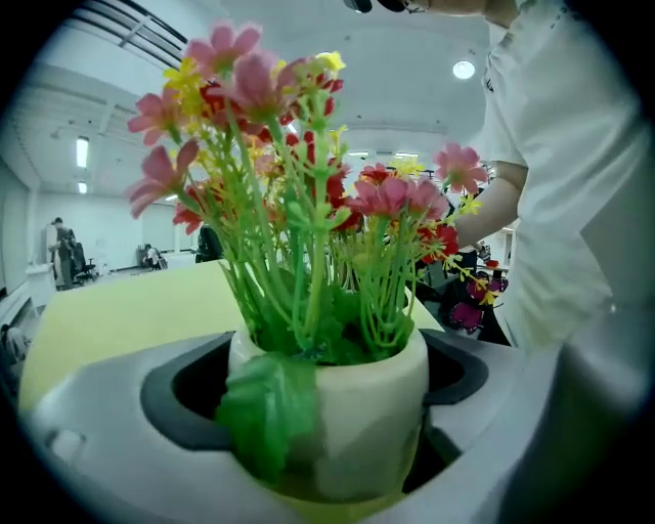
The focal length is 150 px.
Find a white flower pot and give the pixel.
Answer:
(359, 408)

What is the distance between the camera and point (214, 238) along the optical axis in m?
1.115

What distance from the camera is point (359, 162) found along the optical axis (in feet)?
12.374

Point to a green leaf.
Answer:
(265, 404)
